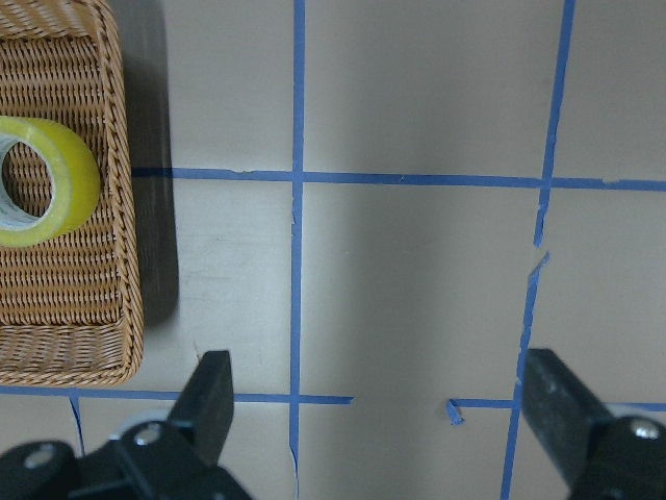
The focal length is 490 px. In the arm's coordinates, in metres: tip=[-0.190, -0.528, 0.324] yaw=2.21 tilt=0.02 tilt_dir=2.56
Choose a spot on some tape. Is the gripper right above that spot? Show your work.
Tape: at (68, 158)
Going straight down, the gripper lands at: (355, 223)
Gap right in the picture: about -0.241 m
Gap up in the picture: about 0.067 m
Picture right, in the arm's axes = (cos(yaw), sin(yaw)) = (cos(2.21), sin(2.21)) = (-0.597, 0.803)
Picture up, in the arm's axes = (-sin(yaw), cos(yaw)) = (-0.803, -0.597)
Move = gap right * picture right + gap up * picture up = -0.241 * (-0.597, 0.803) + 0.067 * (-0.803, -0.597) = (0.090, -0.234) m
Target = tip + move = (-0.190, -0.528) + (0.090, -0.234) = (-0.100, -0.762) m
Length of the move = sqrt(0.090^2 + (-0.234)^2) = 0.251 m
Lined up (within 0.02 m)? 0.251 >= 0.02, so no
